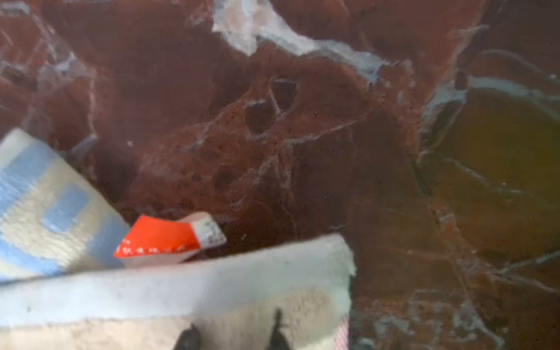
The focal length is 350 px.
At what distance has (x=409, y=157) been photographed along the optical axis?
0.453 feet

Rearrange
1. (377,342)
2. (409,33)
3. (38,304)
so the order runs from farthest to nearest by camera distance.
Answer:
(377,342)
(409,33)
(38,304)

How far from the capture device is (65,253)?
0.355ft

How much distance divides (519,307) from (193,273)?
0.13 meters

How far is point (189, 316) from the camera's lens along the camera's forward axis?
0.10 meters

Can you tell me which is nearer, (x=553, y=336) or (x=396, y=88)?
(x=396, y=88)

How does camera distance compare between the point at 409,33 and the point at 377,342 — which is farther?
the point at 377,342

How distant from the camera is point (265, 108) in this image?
12.8 cm

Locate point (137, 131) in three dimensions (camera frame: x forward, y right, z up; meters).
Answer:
(0.123, -0.054, 0.015)

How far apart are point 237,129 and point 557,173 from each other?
11.9 centimetres

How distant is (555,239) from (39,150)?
0.632ft

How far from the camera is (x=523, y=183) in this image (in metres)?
0.14

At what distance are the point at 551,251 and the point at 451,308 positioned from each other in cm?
4.2

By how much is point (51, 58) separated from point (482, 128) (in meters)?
0.16

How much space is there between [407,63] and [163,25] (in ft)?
0.29

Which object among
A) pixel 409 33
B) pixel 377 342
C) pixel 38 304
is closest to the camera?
pixel 38 304

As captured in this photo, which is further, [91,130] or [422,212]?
[422,212]

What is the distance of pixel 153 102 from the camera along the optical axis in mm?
122

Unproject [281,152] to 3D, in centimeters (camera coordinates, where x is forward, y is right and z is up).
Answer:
(13.2, -0.1, 0.8)

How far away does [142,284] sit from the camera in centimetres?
10.5

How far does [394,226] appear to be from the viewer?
0.14 metres

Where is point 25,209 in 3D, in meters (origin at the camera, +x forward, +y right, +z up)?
(0.103, -0.083, -0.011)

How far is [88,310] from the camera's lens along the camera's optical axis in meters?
0.11
